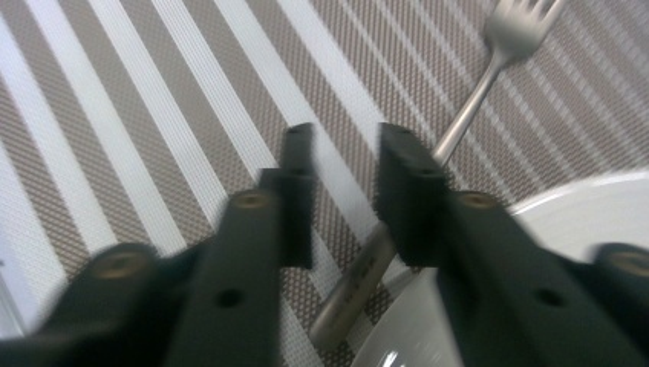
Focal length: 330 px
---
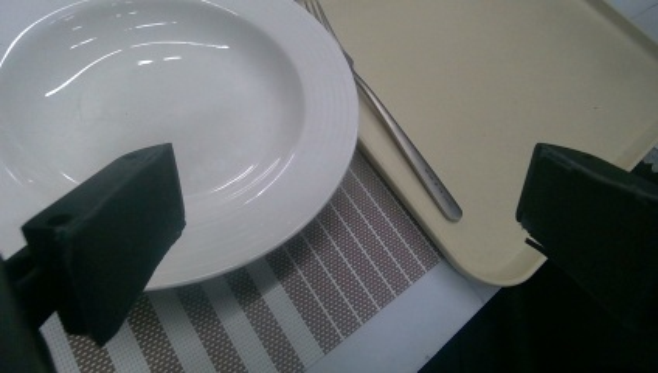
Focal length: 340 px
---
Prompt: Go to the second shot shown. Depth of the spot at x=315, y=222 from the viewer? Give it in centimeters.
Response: It's 19.6 cm away.

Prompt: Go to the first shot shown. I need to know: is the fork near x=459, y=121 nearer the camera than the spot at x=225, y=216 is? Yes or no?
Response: no

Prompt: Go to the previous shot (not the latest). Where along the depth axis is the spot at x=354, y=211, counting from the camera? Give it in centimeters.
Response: 12.5 cm from the camera.

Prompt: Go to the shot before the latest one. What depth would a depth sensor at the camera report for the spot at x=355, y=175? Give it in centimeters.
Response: It's about 12.6 cm away.

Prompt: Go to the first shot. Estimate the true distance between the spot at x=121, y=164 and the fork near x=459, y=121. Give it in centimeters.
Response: Just about 13.1 cm.

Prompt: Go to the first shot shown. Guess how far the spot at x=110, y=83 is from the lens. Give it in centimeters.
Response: The depth is 13.1 cm.

